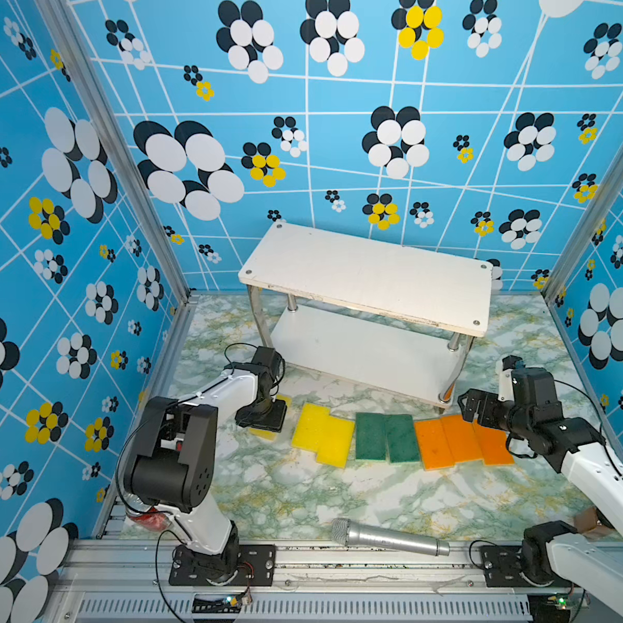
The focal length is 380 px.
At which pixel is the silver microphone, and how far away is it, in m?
(345, 531), 0.754 m
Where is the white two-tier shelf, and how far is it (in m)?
(403, 330), 1.059 m
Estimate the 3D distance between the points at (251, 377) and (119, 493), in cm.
27.1
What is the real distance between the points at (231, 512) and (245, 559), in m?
0.102
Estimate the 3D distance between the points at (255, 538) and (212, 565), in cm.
11.3
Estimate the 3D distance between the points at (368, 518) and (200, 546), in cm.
35.1
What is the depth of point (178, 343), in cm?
113.3
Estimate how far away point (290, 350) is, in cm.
100.5
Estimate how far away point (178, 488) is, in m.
0.466
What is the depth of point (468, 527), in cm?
80.1
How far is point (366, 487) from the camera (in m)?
0.855
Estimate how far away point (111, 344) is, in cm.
90.3
